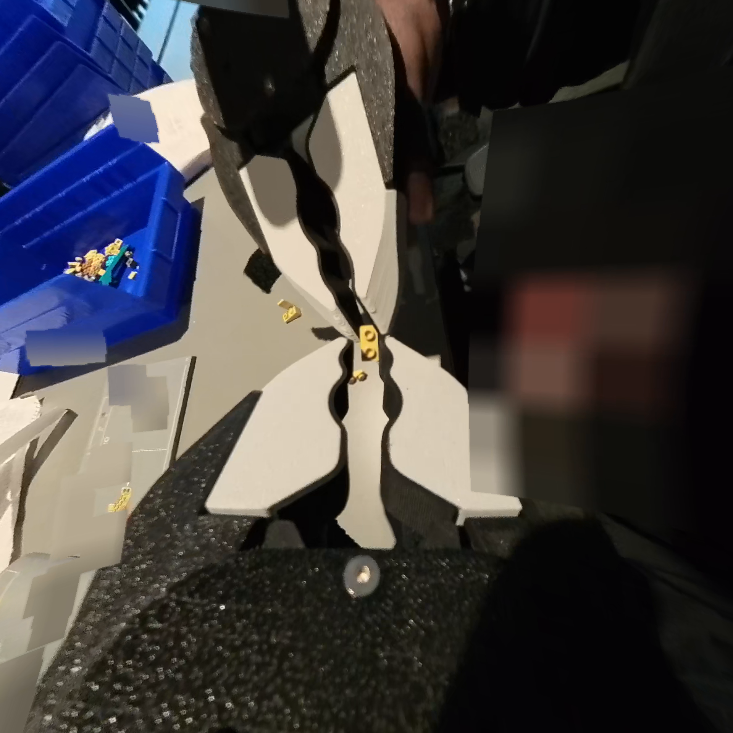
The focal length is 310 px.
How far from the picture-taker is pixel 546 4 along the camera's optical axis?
0.161 m

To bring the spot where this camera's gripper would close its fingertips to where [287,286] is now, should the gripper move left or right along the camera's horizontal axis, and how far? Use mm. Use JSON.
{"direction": "left", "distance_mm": 77}

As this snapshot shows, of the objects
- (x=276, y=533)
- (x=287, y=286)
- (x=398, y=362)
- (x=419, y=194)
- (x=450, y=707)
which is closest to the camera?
(x=450, y=707)

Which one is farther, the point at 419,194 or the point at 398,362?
the point at 419,194

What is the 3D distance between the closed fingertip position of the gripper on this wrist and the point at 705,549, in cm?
23.9

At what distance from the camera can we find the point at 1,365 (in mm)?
382

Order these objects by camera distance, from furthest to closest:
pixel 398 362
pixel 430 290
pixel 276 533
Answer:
pixel 430 290, pixel 398 362, pixel 276 533

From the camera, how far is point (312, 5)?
10.4 cm

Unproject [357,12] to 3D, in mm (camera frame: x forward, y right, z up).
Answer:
(102, -3, 117)

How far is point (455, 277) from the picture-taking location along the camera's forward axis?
0.786 feet

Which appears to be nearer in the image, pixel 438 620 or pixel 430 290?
pixel 438 620

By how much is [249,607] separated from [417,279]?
0.779 ft

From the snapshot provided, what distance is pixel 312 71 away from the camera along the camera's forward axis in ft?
0.368

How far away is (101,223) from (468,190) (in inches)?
19.28

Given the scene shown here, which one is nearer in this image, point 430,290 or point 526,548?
point 526,548

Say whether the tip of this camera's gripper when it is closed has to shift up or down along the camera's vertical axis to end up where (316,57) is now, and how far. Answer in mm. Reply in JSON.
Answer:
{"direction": "up", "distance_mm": 99}

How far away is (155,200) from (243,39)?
1.005 ft

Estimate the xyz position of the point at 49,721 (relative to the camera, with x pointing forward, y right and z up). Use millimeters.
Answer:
(38, -39, -44)

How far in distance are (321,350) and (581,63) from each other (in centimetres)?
22.5

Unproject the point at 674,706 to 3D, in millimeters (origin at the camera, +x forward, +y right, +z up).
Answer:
(40, 40, -44)

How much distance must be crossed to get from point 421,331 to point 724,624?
0.911ft

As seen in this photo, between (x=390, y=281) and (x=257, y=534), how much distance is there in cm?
9.8

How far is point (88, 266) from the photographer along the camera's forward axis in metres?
0.451

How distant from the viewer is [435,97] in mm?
179

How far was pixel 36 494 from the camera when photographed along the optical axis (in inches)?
13.04

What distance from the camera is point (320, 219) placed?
141 millimetres

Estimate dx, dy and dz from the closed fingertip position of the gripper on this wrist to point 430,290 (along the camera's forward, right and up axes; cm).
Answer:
(9.9, 5.1, 4.9)
